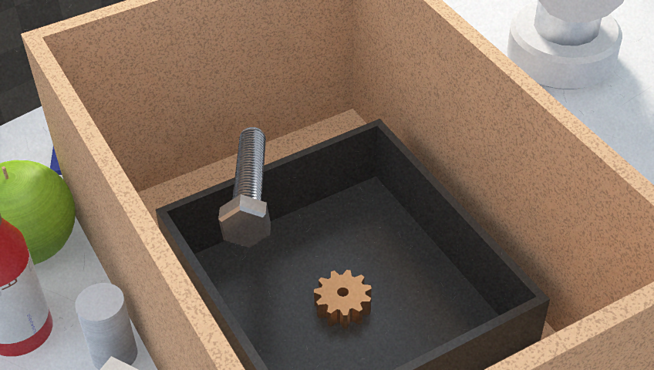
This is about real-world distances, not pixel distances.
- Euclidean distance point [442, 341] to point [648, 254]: 17.1 cm
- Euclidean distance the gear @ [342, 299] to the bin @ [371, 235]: 7.7 cm
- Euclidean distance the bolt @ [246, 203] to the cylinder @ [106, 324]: 11.8 cm
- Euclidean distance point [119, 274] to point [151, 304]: 8.7 cm
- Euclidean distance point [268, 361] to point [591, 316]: 25.3 cm
